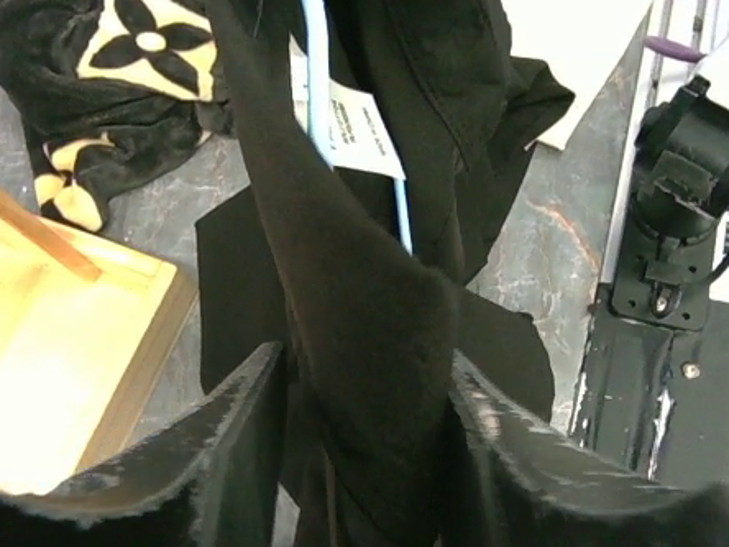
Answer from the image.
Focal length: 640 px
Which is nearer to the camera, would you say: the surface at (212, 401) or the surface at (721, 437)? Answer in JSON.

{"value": "surface at (212, 401)"}

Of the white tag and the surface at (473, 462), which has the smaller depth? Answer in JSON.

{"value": "surface at (473, 462)"}

